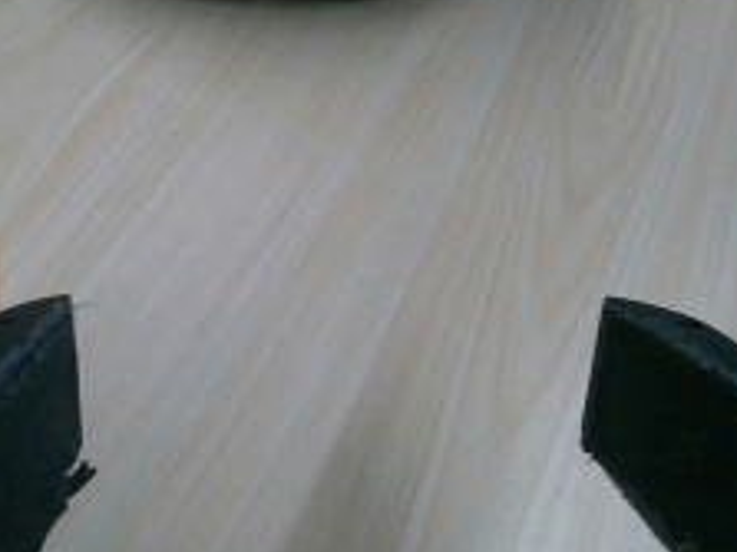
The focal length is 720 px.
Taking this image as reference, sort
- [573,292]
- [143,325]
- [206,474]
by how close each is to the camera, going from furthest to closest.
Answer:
[573,292], [143,325], [206,474]

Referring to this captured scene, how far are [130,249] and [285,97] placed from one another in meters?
0.081

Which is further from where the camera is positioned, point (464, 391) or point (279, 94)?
point (279, 94)

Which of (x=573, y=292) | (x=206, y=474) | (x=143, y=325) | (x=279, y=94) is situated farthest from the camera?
(x=279, y=94)

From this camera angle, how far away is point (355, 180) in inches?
8.99

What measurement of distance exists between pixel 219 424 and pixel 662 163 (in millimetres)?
172

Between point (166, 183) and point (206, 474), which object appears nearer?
point (206, 474)

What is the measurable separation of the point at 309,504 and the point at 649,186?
0.507 feet

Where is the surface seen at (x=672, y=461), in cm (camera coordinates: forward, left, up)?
(8.7, -3.4, -2.1)

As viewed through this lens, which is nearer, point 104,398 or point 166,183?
point 104,398

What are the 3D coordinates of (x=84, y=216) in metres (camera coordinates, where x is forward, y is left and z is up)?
(0.204, 0.084, 0.018)

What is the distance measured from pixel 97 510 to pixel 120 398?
0.028 metres

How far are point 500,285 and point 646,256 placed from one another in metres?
0.048

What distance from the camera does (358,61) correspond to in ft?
0.863

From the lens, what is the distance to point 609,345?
98 mm

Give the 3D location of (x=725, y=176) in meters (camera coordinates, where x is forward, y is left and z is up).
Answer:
(0.254, -0.116, 0.032)

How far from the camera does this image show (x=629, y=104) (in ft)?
0.886

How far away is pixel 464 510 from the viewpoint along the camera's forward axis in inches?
6.76

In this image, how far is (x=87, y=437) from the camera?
165 mm

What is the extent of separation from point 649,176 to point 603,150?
17mm

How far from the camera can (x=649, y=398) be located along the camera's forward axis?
9.1 centimetres

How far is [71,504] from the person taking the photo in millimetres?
156

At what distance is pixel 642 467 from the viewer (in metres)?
0.092
